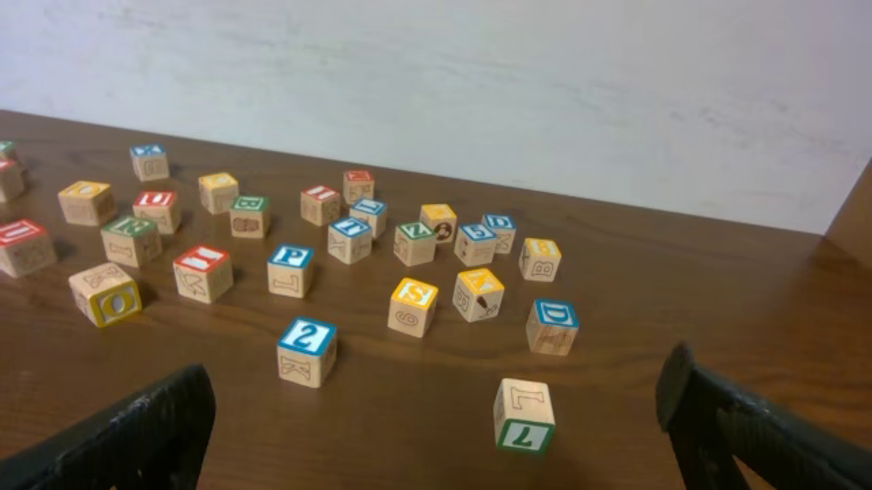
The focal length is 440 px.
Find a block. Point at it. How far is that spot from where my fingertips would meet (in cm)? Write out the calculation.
Where the fingertips would meet: pixel (430, 405), depth: about 9.5 cm
Block: pixel (309, 339), depth: about 28.4 cm
Forward = object depth - fingertip depth = 28.4 - 9.5 = 18.9 cm
Right of the fingertips: about -7.8 cm
Down from the fingertips: about 2.7 cm
Straight-line distance = sqrt(forward^2 + right^2 + down^2) = sqrt(18.9^2 + (-7.8)^2 + 2.7^2) = 20.6 cm
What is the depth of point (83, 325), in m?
0.31
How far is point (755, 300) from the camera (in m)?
0.46
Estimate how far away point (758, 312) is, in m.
0.44
